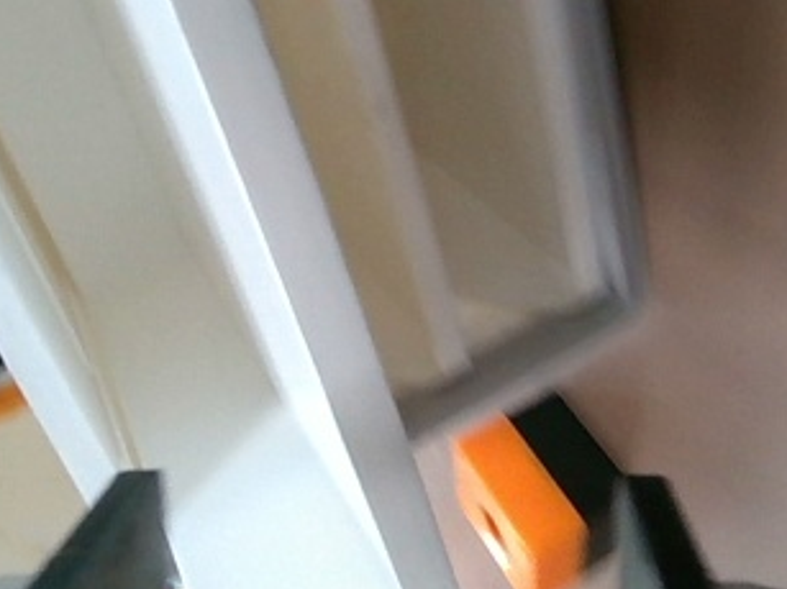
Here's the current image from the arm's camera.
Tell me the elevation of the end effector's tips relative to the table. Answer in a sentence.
The tool tip's height over the table is 16.6 cm.
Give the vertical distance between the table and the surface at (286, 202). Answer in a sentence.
Measured up from the table, the surface at (286, 202) is at 15.4 cm.
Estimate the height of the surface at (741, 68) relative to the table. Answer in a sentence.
Measured up from the table, the surface at (741, 68) is at 0.0 cm.
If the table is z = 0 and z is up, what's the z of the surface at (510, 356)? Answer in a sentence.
The surface at (510, 356) is 6.2 cm above the table.
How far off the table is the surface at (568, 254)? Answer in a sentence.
The surface at (568, 254) is 2.2 cm above the table.
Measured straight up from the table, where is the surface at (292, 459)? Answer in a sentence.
The surface at (292, 459) is 16.0 cm above the table.
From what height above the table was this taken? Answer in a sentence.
The camera is 18.8 cm above the table.
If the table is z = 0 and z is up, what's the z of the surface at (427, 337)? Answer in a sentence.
Relative to the table, the height of the surface at (427, 337) is 9.1 cm.
